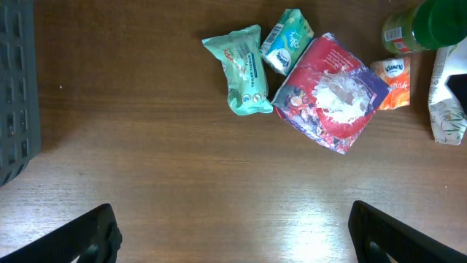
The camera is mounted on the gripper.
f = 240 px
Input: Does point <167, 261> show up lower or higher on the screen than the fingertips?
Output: lower
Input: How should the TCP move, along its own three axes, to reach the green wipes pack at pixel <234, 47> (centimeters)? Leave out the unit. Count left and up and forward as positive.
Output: [-0.1, 3.5, 25.8]
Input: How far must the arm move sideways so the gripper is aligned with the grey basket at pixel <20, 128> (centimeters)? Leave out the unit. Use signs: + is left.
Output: 25.7
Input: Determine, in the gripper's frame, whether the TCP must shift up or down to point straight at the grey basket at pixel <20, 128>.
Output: down
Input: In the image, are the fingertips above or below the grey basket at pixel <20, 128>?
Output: below
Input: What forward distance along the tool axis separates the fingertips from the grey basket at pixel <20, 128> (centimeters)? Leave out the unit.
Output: 18.4
